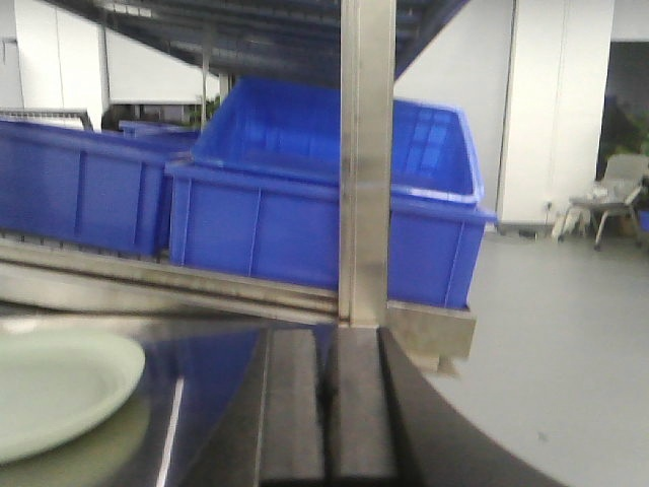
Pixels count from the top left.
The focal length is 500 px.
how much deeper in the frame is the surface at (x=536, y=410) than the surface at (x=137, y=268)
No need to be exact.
1102 millimetres

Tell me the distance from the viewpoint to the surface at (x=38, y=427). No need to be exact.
421 millimetres

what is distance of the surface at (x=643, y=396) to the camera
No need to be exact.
1915 millimetres

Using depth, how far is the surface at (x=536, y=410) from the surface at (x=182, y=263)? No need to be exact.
1569 millimetres

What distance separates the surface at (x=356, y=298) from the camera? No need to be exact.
664 millimetres

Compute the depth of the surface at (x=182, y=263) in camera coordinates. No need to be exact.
739 millimetres

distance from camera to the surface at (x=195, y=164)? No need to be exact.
723 millimetres

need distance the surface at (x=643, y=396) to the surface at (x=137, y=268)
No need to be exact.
1991 millimetres

